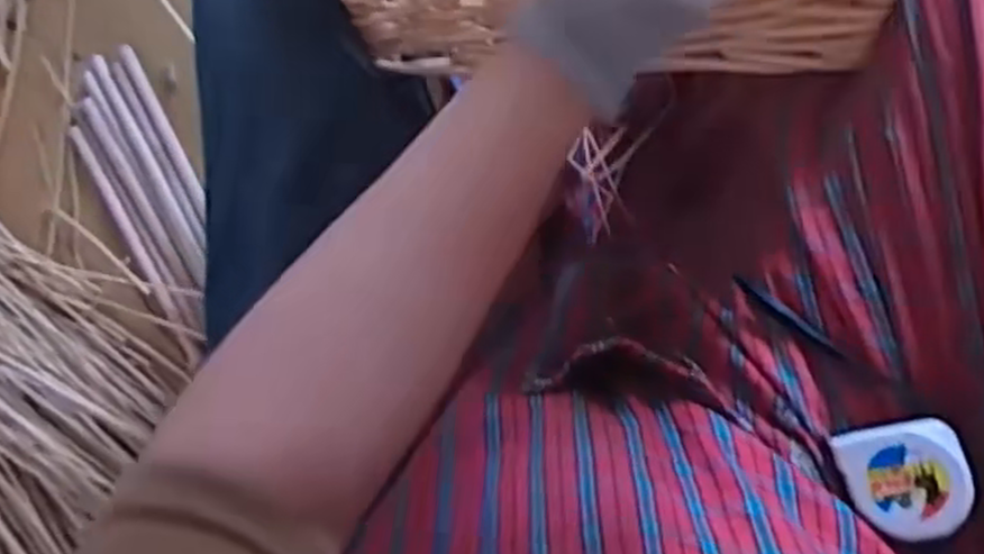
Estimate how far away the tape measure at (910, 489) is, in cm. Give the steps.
Edges: (841, 481), (974, 482)
Actual size ≈ 6.2 cm
Size in the image = sqrt((974 - 841)^2 + (482 - 481)^2) = 133 px
Focal length ≈ 870 px
Depth = focal length * actual size / size in the image = 870 * 6.2 / 133 = 40.6 cm
